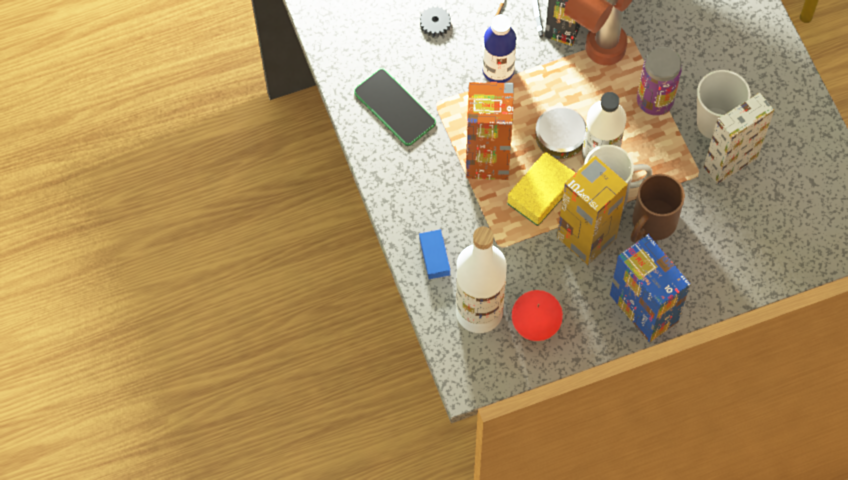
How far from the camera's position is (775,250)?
122.45 inches

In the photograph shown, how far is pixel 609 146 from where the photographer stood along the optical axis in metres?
3.061

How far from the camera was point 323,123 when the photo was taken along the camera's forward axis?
413.6 cm

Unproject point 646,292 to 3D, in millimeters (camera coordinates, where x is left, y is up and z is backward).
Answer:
(-341, -81, -2918)

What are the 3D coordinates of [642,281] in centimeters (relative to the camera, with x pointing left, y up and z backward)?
(-33.5, -6.4, -291.5)

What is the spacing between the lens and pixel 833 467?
3664mm

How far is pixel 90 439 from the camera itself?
385.1 cm

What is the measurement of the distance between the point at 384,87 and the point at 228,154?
0.952 metres

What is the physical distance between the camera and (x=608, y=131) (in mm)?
3037

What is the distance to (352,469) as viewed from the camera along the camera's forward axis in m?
3.822

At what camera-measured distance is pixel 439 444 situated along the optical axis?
12.603 feet

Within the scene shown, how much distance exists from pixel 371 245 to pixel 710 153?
1.088m

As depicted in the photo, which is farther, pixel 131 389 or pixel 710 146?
pixel 131 389

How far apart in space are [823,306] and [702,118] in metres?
0.558

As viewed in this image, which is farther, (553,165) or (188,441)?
(188,441)

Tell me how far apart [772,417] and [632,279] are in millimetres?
397

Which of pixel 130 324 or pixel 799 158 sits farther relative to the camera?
pixel 130 324
